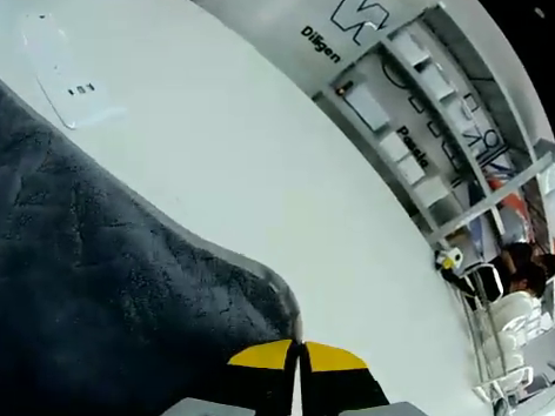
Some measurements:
How far is point (340, 106) located from point (167, 280) in cm?
approx. 183.7 centimeters

Is the camera closer to point (335, 192) than to point (340, 106)? Answer yes or no.
yes

How far into the scene is point (370, 240), counting from the camera in cm?
approx. 33.6 centimeters

What's the as-the-crow-flies distance from point (373, 257) to point (386, 303) in cm?
approx. 6.6 centimeters

